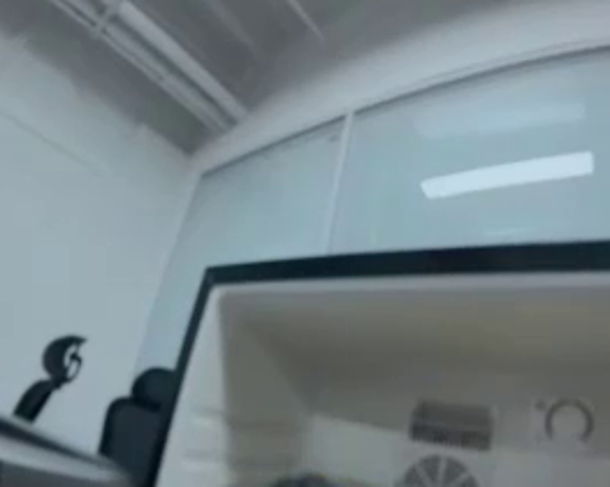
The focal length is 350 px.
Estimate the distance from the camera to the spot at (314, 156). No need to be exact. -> about 5 ft
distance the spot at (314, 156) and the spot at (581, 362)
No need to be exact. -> about 4 ft
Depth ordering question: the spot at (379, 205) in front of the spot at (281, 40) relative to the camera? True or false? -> true
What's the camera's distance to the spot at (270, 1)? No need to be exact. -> about 7 ft
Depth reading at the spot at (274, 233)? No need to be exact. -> about 5 ft
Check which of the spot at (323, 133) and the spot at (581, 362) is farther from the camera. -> the spot at (323, 133)
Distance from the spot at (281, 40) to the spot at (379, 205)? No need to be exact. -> about 6 ft
